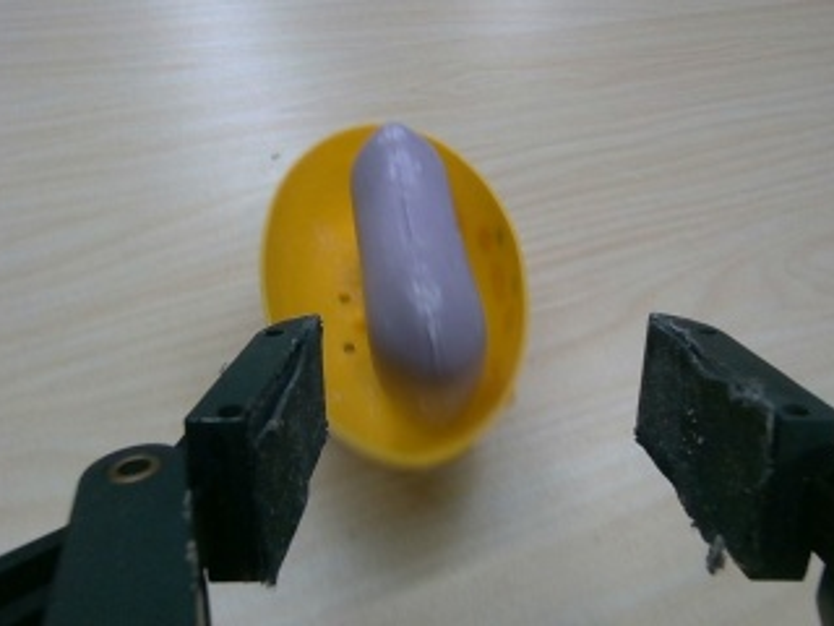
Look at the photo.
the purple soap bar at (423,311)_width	2.9 cm
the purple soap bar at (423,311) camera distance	14.9 cm
